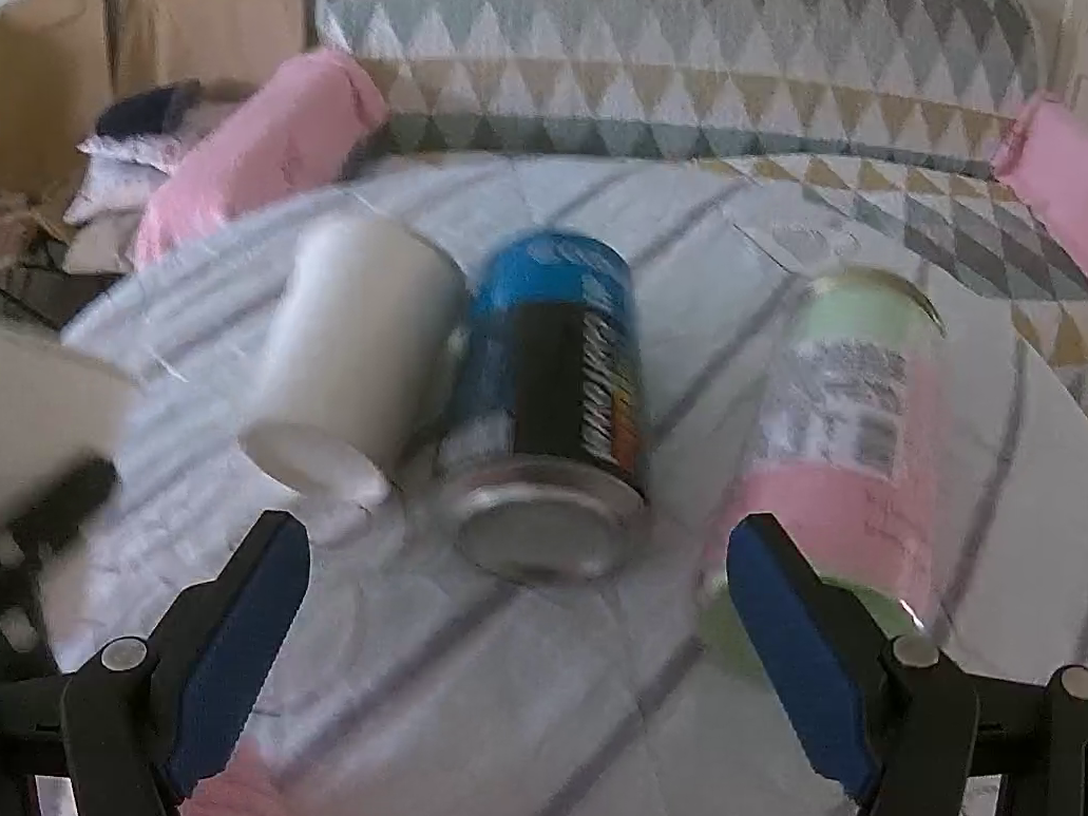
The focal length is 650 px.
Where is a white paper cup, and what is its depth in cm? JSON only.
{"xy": [370, 309], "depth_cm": 21.4}
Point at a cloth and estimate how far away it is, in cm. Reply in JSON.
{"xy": [294, 133], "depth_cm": 92.8}
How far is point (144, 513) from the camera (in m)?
0.216
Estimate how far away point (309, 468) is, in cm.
20.6
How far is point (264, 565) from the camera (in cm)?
9.4
